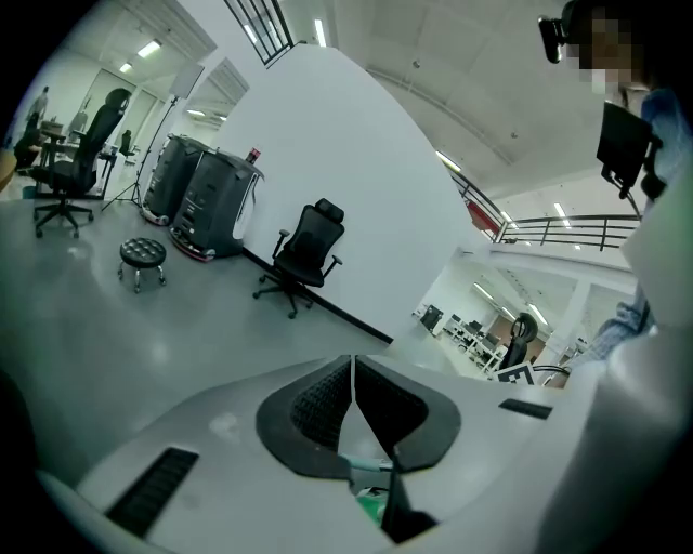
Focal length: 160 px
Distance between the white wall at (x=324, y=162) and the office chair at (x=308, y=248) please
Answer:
1.06m
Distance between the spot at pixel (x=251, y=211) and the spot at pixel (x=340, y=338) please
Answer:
1.80m
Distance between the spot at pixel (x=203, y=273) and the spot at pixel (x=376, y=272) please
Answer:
1.86m
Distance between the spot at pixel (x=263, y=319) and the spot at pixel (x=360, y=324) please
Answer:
1.27m
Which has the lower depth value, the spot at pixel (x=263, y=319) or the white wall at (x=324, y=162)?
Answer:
the spot at pixel (x=263, y=319)
